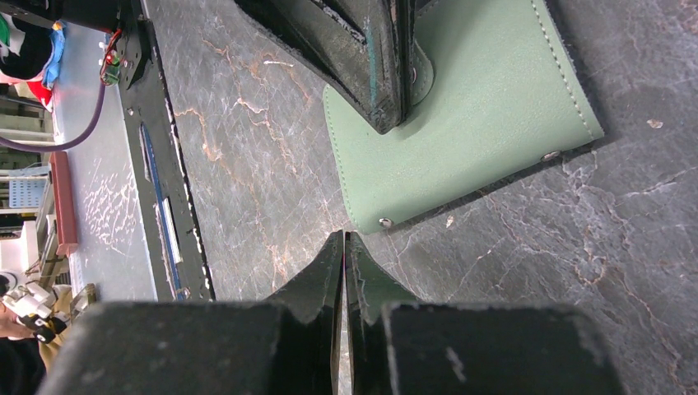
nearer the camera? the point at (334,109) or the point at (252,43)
The point at (334,109)
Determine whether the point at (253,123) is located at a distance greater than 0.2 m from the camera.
Yes
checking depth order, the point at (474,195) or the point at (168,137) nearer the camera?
The point at (474,195)
